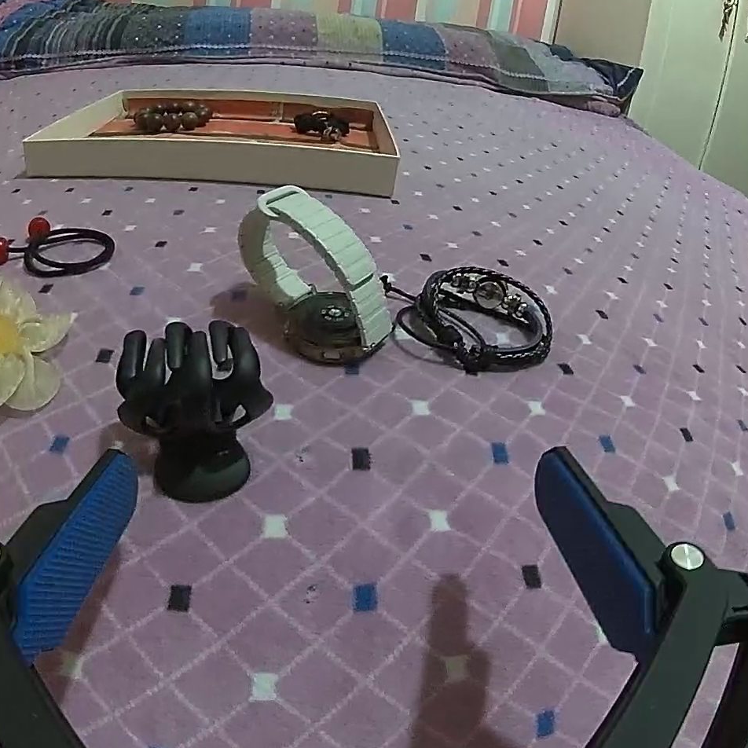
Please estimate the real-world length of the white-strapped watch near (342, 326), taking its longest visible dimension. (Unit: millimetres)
83 mm

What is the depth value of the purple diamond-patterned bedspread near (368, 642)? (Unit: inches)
4 in

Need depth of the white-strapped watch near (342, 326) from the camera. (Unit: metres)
0.21 m

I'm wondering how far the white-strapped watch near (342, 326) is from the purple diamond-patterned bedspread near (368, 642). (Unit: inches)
5 in

